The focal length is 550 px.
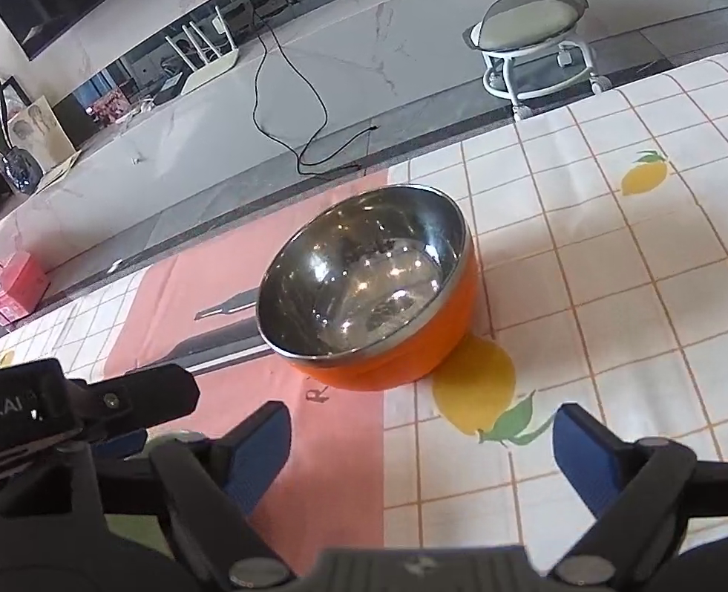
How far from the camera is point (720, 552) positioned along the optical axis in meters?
0.052

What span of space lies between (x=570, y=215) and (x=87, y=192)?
174.0 cm

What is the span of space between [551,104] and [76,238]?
5.325 ft

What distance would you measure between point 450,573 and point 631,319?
253 mm

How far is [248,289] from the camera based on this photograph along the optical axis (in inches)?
17.85

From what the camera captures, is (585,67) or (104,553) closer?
(104,553)

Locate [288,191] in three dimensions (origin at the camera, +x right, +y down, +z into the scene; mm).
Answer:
(-196, -266, 1404)

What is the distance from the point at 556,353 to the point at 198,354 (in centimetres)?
27.5

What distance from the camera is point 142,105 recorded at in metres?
1.618

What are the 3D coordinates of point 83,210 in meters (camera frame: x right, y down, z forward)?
(-0.976, -0.284, 1.738)

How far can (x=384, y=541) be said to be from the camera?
0.839 feet

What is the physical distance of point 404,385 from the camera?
287mm

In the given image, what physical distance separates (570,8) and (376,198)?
0.949 metres

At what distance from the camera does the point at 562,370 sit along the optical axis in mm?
272

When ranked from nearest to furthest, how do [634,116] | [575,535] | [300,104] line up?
[575,535]
[634,116]
[300,104]

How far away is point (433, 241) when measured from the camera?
305 millimetres

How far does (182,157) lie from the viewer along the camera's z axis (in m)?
1.596

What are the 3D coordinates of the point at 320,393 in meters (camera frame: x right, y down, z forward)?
(-0.027, 0.060, 0.341)

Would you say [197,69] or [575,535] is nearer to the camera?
[575,535]

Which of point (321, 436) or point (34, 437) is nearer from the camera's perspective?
point (34, 437)

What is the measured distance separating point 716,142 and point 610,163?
80 millimetres

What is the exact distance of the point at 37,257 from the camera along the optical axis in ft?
6.174

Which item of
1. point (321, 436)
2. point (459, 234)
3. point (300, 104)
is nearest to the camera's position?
point (459, 234)
